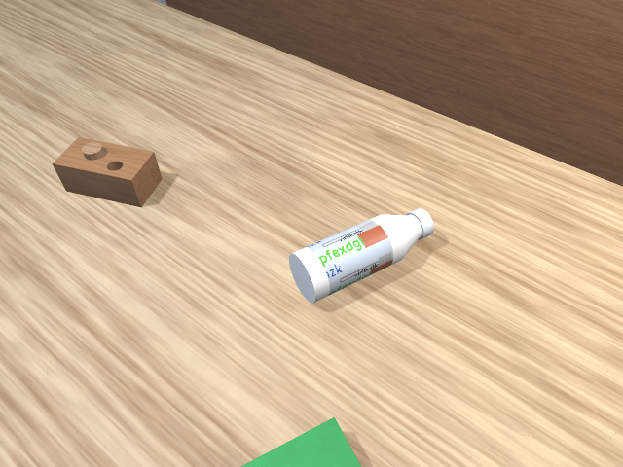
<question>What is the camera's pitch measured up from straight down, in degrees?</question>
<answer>41 deg.</answer>
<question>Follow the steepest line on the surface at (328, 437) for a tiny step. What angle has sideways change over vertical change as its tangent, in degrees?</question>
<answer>90 deg.</answer>
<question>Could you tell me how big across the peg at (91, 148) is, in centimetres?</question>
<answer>2.1 cm.</answer>
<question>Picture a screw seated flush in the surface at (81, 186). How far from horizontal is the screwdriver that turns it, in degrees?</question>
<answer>0 deg.</answer>
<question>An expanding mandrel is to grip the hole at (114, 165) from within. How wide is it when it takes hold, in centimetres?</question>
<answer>1.7 cm.</answer>
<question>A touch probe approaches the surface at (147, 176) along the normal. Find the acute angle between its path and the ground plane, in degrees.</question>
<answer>0 deg.</answer>
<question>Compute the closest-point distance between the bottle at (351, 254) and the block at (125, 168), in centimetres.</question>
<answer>19.1 cm.</answer>
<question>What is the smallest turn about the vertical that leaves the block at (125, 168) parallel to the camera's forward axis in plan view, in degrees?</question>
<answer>76 deg.</answer>
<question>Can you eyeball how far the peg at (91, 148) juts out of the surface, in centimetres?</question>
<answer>0.8 cm.</answer>
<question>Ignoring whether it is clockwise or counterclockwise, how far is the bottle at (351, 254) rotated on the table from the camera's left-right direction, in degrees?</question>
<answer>30 deg.</answer>
